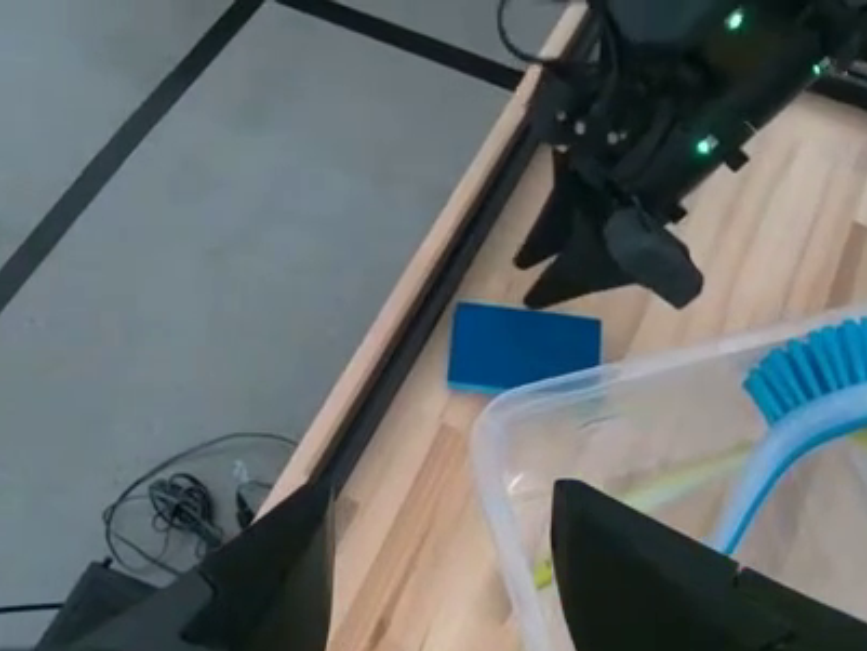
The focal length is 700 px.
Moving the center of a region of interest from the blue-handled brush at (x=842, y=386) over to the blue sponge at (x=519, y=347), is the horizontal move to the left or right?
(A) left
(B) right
(A) left
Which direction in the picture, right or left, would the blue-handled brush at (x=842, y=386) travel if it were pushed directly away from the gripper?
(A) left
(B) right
(B) right
